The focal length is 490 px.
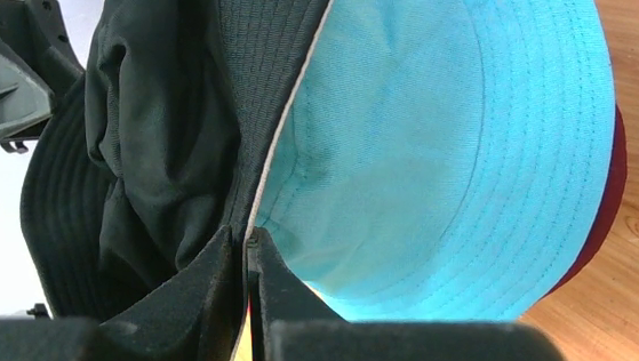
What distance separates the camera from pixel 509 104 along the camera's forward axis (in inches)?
8.15

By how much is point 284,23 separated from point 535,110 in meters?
0.117

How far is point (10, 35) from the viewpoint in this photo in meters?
0.309

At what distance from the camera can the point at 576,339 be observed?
0.306 m

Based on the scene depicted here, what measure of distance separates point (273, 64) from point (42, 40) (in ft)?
0.823

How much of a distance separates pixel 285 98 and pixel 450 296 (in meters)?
0.132

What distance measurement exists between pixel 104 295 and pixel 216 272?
12.2cm

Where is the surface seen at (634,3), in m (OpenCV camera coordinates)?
(0.193, -0.109, 0.323)

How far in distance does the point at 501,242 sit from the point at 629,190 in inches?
5.43

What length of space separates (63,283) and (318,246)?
4.24 inches

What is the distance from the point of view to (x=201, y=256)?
0.113 metres

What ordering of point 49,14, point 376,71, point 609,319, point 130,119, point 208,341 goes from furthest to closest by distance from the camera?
point 49,14 > point 609,319 > point 376,71 > point 130,119 > point 208,341

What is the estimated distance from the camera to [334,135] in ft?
0.599

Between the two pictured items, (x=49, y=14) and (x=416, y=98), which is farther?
(x=49, y=14)

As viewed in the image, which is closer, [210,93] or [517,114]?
[210,93]

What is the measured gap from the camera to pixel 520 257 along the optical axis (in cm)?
21.7

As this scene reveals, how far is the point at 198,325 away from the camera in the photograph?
2.95 inches

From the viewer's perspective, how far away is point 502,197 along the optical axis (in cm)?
21.1

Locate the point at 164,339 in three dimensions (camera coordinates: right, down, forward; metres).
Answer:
(-0.021, 0.022, 0.065)

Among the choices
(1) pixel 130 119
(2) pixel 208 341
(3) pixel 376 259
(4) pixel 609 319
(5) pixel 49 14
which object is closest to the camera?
(2) pixel 208 341

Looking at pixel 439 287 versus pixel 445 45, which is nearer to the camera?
pixel 445 45

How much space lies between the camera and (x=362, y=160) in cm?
19.1

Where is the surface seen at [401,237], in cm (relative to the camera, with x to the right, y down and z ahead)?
(3.3, 2.3, 21.0)
